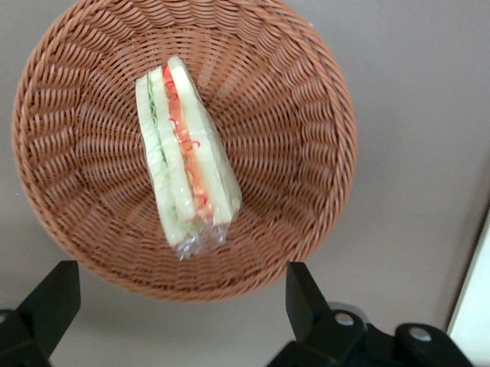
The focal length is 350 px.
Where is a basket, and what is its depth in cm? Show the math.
Location: (266, 74)
Edges: (13, 135), (354, 135)
Span in pixels = 354 - 13 = 341 px
Real span ≈ 28.7 cm
Depth = focal length * real span / span in pixels = 350 * 28.7 / 341 = 29.5 cm
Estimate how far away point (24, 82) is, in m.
0.29
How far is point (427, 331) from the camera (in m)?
0.10
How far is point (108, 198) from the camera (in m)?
0.36
